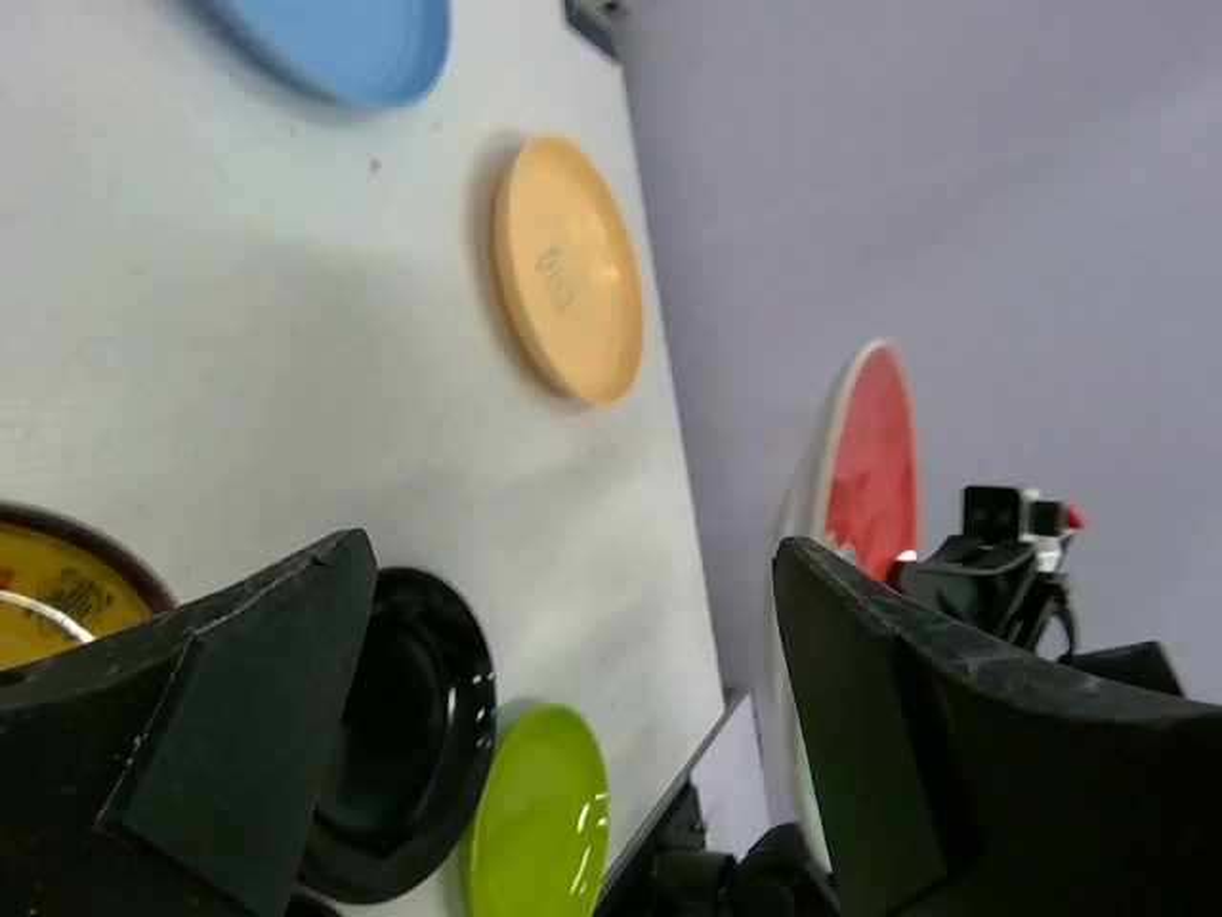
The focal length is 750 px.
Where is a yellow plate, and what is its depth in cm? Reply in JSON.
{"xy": [566, 262], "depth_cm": 58.3}
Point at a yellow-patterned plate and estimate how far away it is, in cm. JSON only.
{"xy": [65, 568], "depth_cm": 24.3}
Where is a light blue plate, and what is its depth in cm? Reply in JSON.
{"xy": [358, 52], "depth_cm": 39.2}
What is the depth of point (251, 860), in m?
0.101
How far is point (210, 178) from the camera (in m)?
0.316
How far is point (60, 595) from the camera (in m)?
0.243
